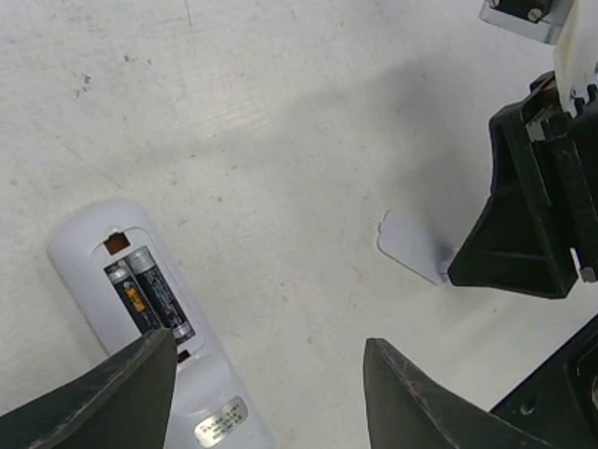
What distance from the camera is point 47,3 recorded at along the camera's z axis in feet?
0.873

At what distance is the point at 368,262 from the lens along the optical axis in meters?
0.344

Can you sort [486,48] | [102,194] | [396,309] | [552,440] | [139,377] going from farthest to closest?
[486,48] > [552,440] > [396,309] > [102,194] > [139,377]

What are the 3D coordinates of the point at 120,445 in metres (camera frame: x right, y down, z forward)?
(-0.033, 0.041, 0.102)

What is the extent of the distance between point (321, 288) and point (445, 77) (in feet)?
0.611

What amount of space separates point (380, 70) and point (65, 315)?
0.243m

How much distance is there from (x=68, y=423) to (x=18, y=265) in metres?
0.173

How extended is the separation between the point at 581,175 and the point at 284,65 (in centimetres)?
16.6

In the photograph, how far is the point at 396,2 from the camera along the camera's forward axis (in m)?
0.398

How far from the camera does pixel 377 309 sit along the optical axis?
34.1 cm

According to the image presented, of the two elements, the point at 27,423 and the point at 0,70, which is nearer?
the point at 27,423

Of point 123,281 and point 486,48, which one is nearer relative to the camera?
point 123,281

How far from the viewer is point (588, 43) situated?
27.5 cm

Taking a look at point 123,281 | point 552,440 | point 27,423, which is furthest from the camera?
point 552,440

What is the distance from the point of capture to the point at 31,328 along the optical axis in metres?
0.235

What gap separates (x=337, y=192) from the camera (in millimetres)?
340

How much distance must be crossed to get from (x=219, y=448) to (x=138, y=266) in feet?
0.287

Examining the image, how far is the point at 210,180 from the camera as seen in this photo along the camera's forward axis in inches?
11.62

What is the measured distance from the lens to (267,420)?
0.944 ft

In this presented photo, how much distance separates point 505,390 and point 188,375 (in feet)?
0.806

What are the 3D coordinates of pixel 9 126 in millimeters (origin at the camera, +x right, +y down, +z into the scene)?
(-122, -41, 246)

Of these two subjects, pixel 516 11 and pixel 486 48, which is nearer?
pixel 516 11

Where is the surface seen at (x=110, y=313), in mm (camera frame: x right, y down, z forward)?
(-79, 37, 239)
